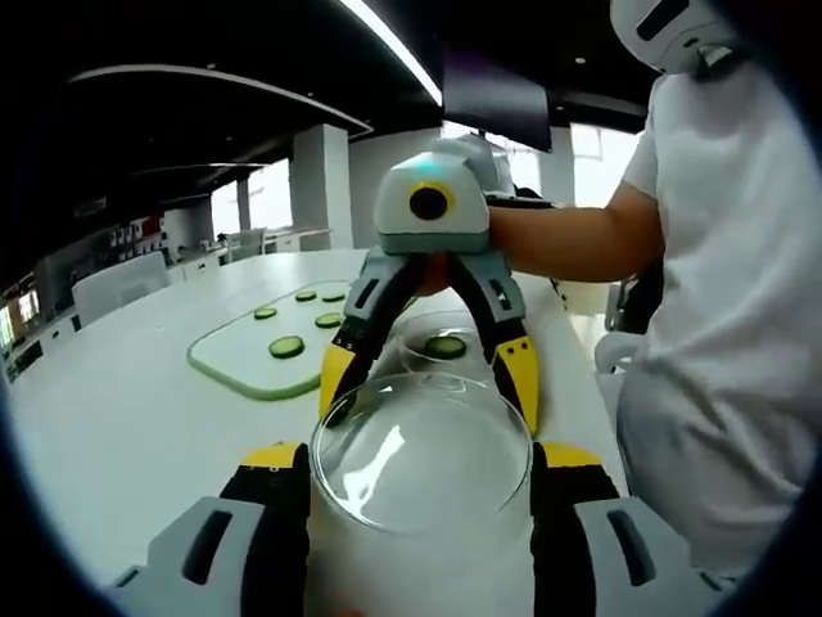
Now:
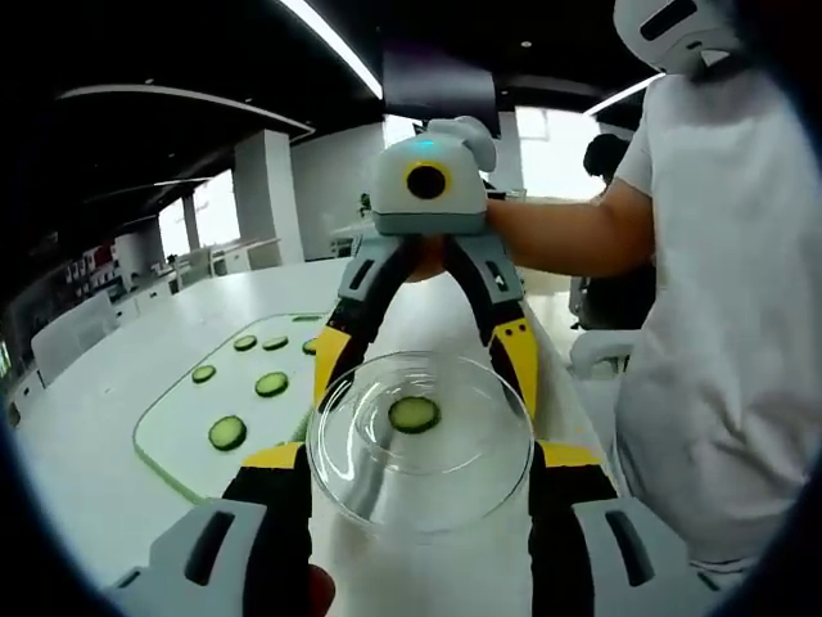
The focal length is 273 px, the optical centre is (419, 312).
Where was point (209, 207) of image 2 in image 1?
[264, 192]
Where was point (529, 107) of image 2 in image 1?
[584, 124]
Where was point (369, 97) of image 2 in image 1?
[427, 102]
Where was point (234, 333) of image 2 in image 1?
[293, 291]
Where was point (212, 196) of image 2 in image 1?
[267, 182]
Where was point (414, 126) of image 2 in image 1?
[470, 134]
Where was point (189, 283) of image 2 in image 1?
[238, 259]
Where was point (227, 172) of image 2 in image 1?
[284, 161]
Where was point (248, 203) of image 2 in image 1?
[303, 193]
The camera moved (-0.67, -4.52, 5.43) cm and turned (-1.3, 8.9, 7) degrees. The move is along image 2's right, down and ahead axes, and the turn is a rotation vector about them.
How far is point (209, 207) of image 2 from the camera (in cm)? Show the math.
Same point in image 1: (264, 192)
Lens distortion: too large to triangulate
Depth ≈ 403.1 cm
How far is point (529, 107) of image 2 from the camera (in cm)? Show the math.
Same point in image 1: (584, 124)
Lens distortion: too large to triangulate
Depth ≈ 333.1 cm
